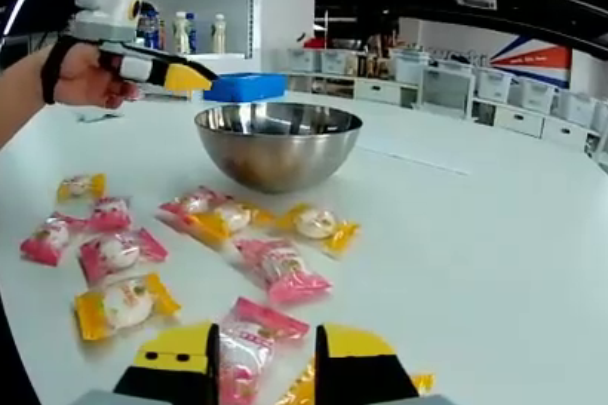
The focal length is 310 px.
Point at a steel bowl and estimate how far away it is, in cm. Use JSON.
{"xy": [276, 147], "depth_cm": 29.2}
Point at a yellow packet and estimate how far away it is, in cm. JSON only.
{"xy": [125, 303], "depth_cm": 17.8}
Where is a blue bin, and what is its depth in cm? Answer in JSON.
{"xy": [246, 85], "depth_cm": 101.8}
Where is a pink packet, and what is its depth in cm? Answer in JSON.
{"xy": [276, 261], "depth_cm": 22.7}
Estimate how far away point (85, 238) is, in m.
0.271
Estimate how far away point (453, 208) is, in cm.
33.8
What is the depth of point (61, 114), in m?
0.989
